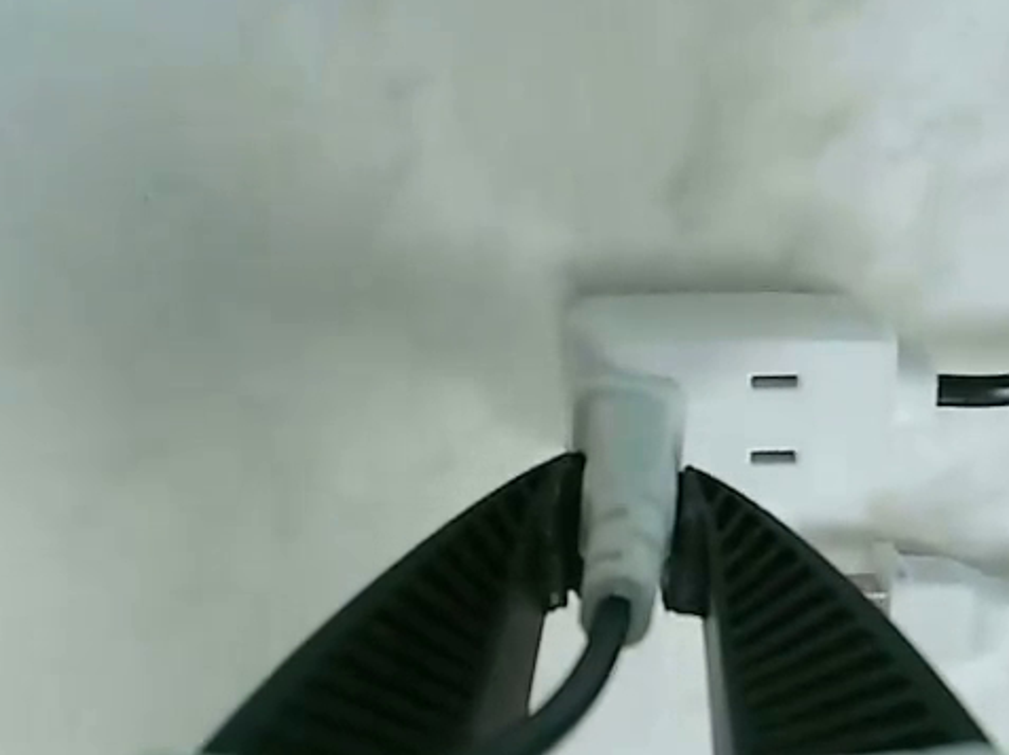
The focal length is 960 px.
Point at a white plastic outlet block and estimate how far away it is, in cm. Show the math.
Position in the image: (785, 379)
Opposite edges: (624, 296), (885, 453)
Size in the image = sqrt((885 - 624)^2 + (453 - 296)^2) = 305 px
Actual size: about 4.9 cm
Depth = focal length * actual size / size in the image = 960 * 4.9 / 305 = 15.4 cm
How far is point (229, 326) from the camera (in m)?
0.152
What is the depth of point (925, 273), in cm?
15.2
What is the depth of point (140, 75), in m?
0.140
